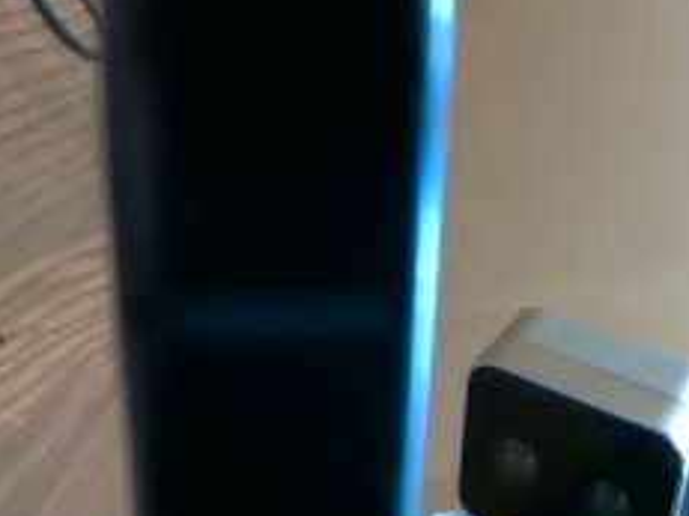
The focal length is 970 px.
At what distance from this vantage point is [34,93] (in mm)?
408

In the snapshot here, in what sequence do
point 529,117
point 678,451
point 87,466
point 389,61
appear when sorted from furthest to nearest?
point 529,117 → point 87,466 → point 678,451 → point 389,61

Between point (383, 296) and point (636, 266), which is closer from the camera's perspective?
point (383, 296)

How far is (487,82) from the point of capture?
3.138 ft

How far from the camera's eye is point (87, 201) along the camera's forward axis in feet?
1.490

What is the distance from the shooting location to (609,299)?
3.295 ft

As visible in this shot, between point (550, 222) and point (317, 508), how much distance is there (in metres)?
0.957

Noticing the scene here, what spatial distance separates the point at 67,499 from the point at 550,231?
681 mm

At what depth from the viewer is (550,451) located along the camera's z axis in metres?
0.194

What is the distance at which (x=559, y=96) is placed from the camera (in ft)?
3.133

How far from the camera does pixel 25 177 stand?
15.36 inches

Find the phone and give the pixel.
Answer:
(281, 189)

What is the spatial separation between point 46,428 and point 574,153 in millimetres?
696

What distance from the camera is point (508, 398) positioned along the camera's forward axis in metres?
0.194

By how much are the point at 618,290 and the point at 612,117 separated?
0.576ft

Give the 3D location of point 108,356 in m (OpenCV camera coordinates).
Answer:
(-0.113, 0.046, 0.461)

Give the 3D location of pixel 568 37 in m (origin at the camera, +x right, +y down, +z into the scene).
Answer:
(0.215, -0.214, 0.940)
